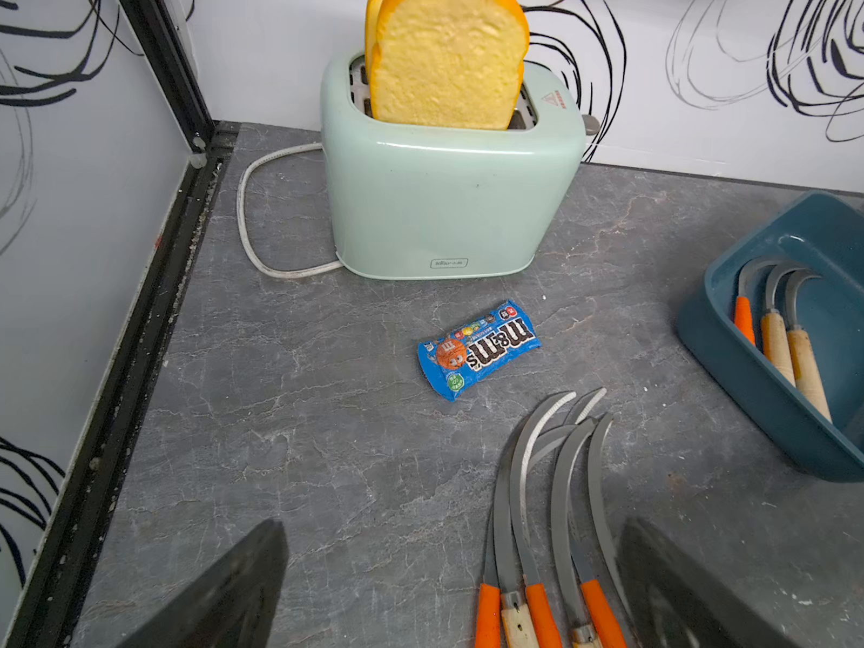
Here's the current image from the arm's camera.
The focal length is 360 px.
the on-screen vertical direction for getting the orange-handled sickle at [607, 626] to the toaster is up
To reach the toaster, the orange-handled sickle would have to move horizontally in the image, toward the left.
